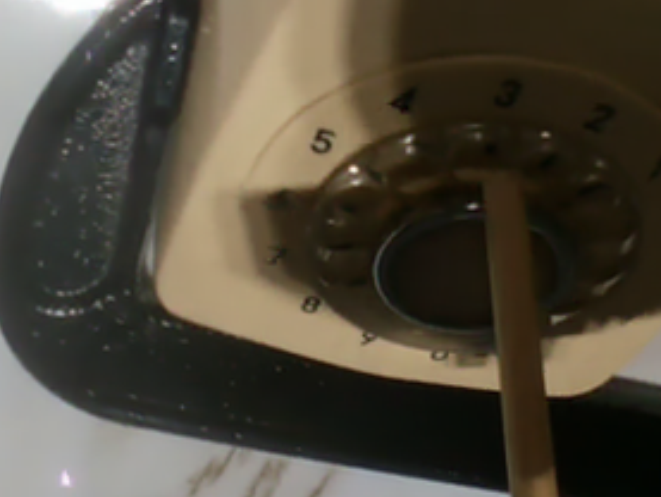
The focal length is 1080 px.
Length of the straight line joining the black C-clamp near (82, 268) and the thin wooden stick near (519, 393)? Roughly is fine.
7 in
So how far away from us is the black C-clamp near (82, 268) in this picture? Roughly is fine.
12 in
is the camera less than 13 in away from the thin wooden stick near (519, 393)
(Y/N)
Y
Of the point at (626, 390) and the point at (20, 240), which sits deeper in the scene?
the point at (626, 390)
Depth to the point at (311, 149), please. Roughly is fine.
9 in
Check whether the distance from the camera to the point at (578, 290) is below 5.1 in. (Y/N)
N
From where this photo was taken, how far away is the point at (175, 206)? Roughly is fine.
11 in
